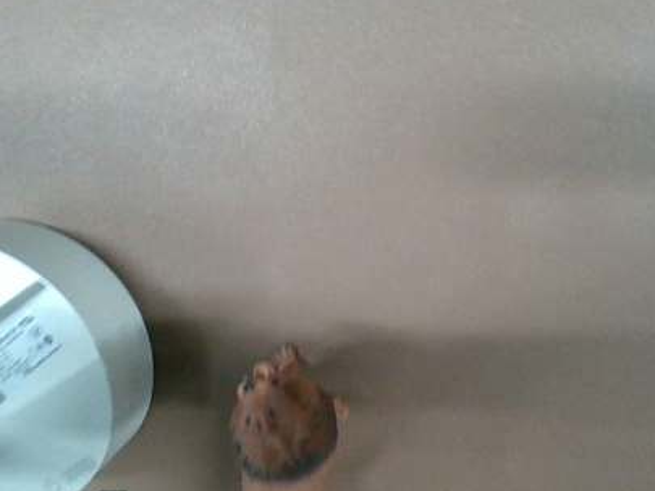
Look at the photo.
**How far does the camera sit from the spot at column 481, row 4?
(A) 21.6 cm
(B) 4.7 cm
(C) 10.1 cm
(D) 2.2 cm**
A

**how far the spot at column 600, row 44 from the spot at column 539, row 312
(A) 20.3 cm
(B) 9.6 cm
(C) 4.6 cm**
B

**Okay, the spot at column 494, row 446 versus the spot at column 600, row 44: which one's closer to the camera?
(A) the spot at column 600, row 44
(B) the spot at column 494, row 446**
A

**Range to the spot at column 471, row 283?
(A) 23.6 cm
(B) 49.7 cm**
A

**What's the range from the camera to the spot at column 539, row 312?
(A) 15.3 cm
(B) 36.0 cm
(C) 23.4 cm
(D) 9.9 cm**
C

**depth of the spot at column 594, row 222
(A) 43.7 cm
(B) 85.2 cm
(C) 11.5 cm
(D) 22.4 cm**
D

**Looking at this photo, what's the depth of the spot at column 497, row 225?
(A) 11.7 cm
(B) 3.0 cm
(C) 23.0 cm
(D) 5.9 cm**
C

